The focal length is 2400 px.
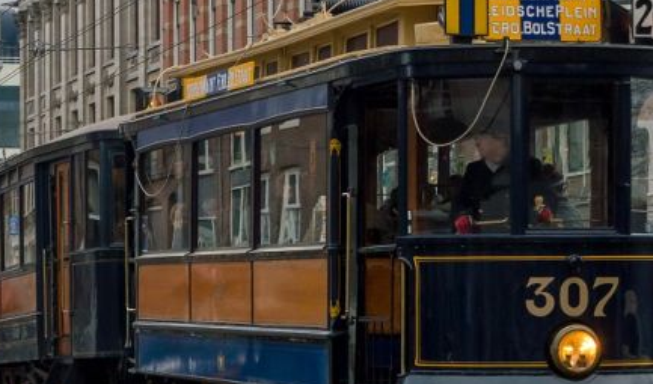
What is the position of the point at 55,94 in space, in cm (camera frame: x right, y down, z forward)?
(-890, -322, 7851)

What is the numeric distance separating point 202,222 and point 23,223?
25.3ft

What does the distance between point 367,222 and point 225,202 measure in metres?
2.62

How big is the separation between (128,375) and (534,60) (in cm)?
935

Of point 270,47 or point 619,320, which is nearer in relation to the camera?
point 619,320

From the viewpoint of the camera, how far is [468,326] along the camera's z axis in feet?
47.8

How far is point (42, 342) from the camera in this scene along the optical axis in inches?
986

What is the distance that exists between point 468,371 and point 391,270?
3.26 ft

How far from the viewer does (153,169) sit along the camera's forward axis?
19.9 metres

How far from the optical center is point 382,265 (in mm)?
15401

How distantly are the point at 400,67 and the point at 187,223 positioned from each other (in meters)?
4.42

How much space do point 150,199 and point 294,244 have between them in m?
3.87

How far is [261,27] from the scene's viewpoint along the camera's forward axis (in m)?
58.8

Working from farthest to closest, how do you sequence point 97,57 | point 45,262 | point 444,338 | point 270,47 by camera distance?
point 97,57 > point 45,262 > point 270,47 > point 444,338

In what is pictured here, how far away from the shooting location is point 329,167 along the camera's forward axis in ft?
51.6

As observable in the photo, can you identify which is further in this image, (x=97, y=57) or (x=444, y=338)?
(x=97, y=57)

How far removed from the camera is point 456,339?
14.6 m

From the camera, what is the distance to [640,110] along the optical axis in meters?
15.0

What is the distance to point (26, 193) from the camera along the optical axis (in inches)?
1008

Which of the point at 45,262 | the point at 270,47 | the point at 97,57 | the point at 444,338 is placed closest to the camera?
the point at 444,338

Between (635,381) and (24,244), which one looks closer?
(635,381)

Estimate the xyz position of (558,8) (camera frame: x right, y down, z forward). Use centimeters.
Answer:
(144, -114, 1506)

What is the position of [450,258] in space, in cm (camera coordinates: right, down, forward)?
(75, 40, 1466)
